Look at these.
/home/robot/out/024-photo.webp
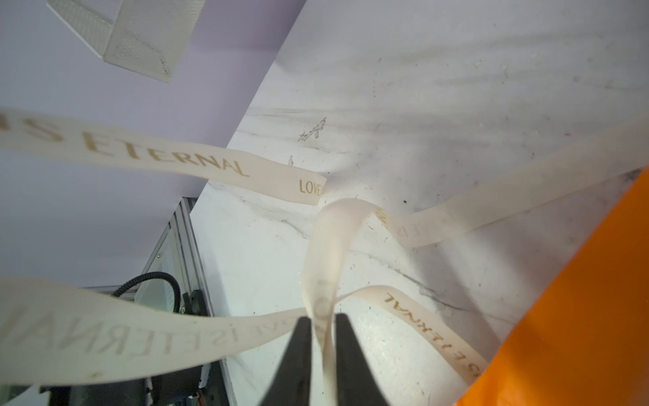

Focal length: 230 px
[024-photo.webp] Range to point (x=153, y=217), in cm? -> About 50.2 centimeters
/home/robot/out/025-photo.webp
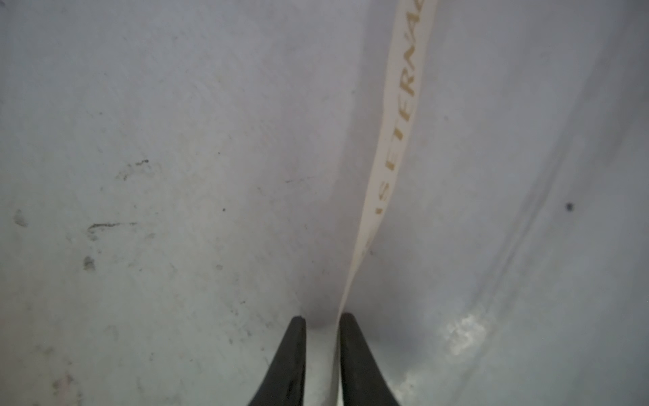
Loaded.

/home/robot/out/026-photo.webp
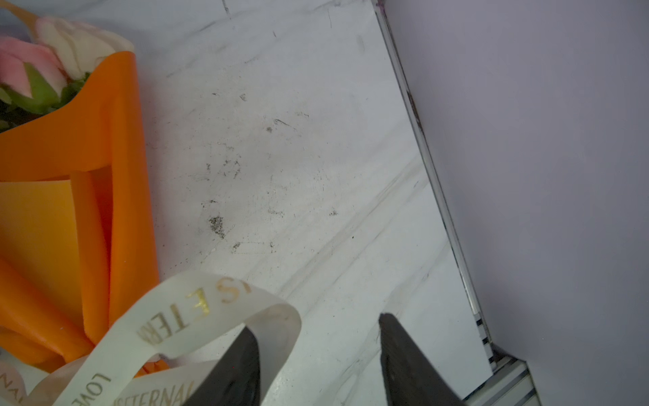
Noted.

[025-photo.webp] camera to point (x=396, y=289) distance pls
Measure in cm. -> About 9.4 centimeters
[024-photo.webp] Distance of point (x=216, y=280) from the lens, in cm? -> About 35.7 centimeters
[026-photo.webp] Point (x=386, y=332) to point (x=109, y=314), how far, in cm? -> About 23.6 centimeters
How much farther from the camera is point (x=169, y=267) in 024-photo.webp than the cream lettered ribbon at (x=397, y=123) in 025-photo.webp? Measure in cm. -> 37.9 centimeters
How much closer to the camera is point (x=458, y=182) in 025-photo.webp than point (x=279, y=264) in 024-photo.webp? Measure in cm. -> 19.0 centimeters
